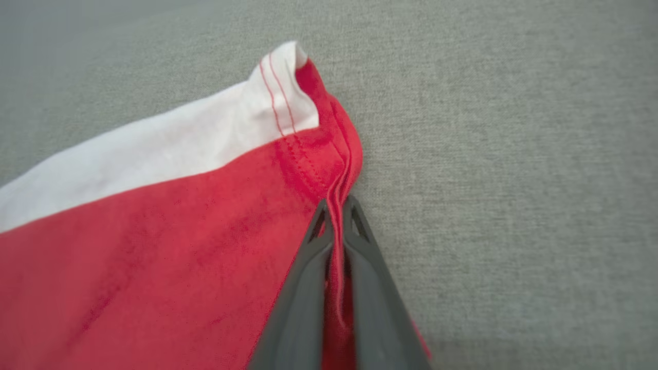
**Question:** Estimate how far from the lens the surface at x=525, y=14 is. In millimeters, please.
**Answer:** roughly 127mm

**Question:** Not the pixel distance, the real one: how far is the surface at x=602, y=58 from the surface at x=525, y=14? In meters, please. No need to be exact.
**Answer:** roughly 0.04m

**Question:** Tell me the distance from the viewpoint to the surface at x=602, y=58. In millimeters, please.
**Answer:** roughly 110mm

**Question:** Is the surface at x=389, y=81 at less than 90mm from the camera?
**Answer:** no

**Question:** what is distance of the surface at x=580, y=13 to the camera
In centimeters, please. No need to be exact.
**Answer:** roughly 12cm

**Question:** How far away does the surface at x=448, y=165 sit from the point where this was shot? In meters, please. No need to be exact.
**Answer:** roughly 0.11m

